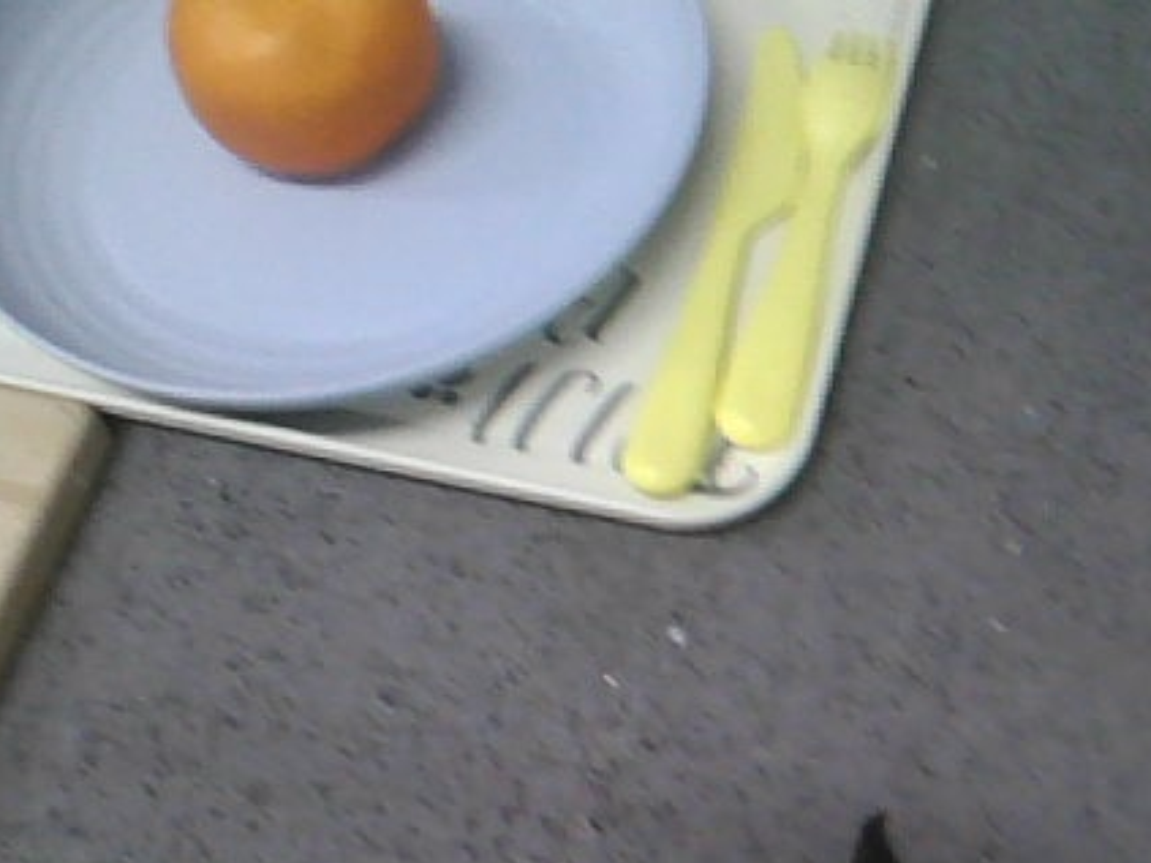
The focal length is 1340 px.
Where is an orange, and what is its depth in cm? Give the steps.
Position in the image: (306, 88)
Edge pixels: (183, 88), (434, 88)
Size in the image = 434 - 183 = 251 px
Actual size ≈ 7.0 cm
Distance from the camera = focal length · actual size / size in the image = 1340 · 7.0 / 251 = 37.4 cm
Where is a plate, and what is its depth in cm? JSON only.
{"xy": [186, 273], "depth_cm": 40.2}
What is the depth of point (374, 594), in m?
0.358
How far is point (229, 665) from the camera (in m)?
0.353
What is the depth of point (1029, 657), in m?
0.347
